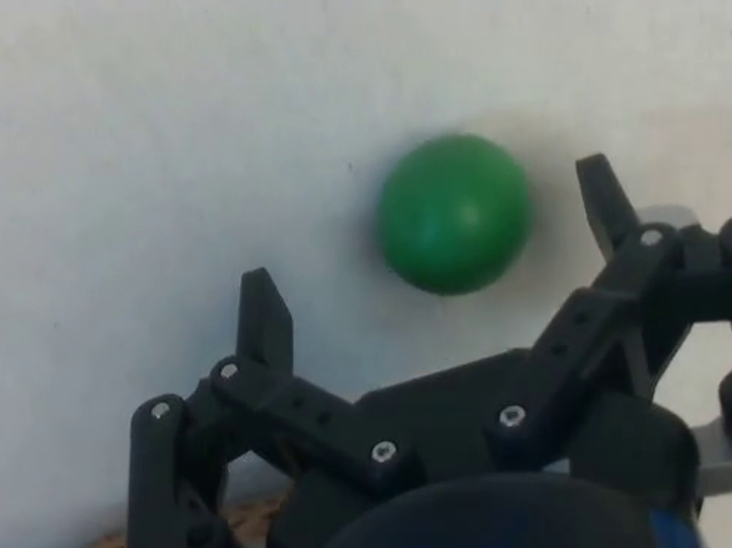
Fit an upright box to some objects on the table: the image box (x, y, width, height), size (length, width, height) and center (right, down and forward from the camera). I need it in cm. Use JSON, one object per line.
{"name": "green ball", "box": [378, 135, 152, 160], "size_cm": [3.9, 3.6, 4.2], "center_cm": [2.3, -2.0, 25.3]}

